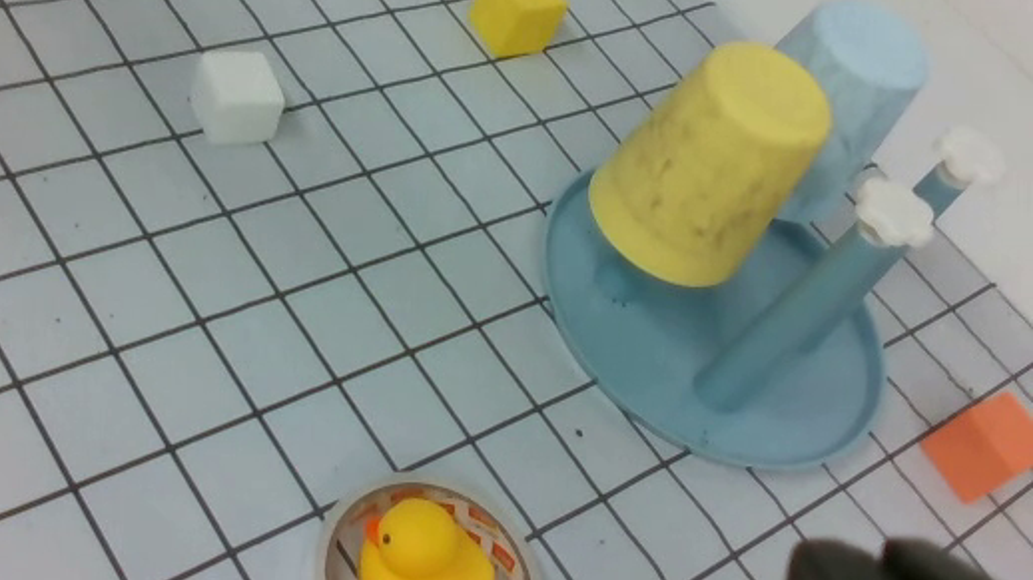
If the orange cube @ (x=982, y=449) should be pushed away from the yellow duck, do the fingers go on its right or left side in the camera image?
left
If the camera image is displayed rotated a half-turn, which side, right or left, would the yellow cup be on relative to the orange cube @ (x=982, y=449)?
right
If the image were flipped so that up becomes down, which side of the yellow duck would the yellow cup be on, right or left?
right
